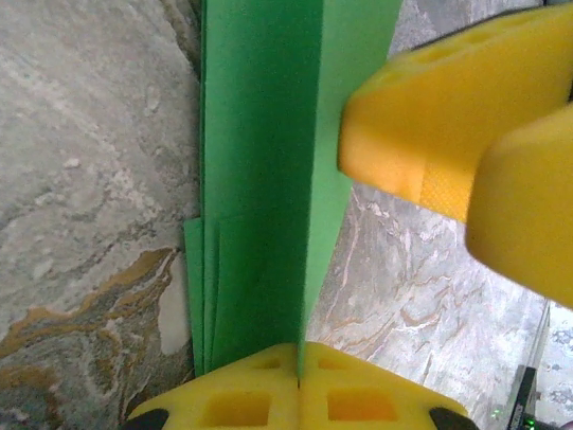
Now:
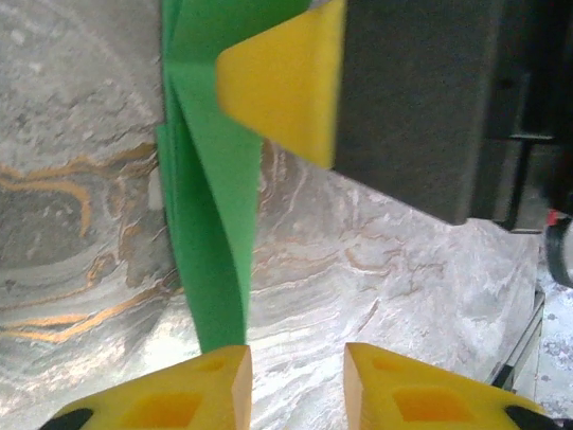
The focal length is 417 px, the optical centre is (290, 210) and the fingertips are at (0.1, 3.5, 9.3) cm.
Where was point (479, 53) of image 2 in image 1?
out of view
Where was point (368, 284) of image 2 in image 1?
[422, 340]
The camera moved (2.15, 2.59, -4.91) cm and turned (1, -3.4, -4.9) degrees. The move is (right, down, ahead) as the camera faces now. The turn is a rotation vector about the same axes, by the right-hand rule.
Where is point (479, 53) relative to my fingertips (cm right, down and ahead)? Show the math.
Same point in image 1: out of view, so can't triangulate
Depth ~ 8.4 cm
Right of the camera = (x - centre x) * depth / focal length = (479 - 290) * 8.4 / 417 = 3.8 cm
Down from the camera = (y - centre y) * depth / focal length = (53 - 210) * 8.4 / 417 = -3.2 cm
From the fingertips = (right, down, depth) - fingertips = (3.8, -3.2, 8.4) - (0.1, 3.5, 9.3) = (3.7, -6.7, -0.9) cm
Would the fingertips close on that exact spot? no
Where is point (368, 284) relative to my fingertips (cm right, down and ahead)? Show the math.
Same point in image 1: (422, 340)
Lens distortion: small
With the camera's turn undone = (422, 340) rotated by (-1, 3.4, 4.9) degrees = (438, 363)
Disparity in y = 363 - 284 = 79 px
Pixels from centre = 363 - 210 = 153 px
Depth = (focal length * move down - pixels from centre * move ahead) / disparity = (417 * 2.59 - 153 * (-4.91)) / 79 = (1080.03 - (-751.23)) / 79 = 1831.26 / 79 = 23.2 cm
Right of the camera = (x - centre x) * depth / focal length = (368 - 290) * 23.2 / 417 = 4.3 cm
Down from the camera = (y - centre y) * depth / focal length = (284 - 210) * 23.2 / 417 = 4.1 cm
From the fingertips = (right, down, depth) - fingertips = (4.3, 4.1, 23.2) - (0.1, 3.5, 9.3) = (4.2, 0.6, 13.9) cm
Would the fingertips close on that exact spot? no
